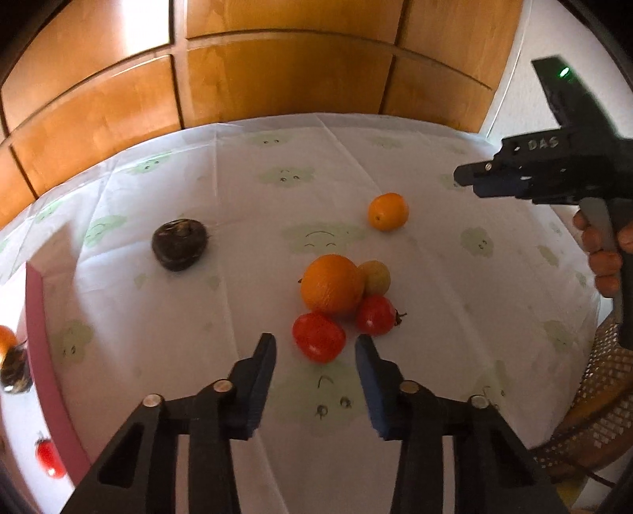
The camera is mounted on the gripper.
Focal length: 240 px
### Which is the closer of the two, the point at x=135, y=323 or the point at x=385, y=136?
the point at x=135, y=323

### Please report the distance between the lens and the point at x=480, y=240.
23.0 cm

### What's the z-distance of the point at x=421, y=200 from the camera?
25.2 cm

### Estimate the distance from the camera to the point at x=405, y=162.
30.0 cm

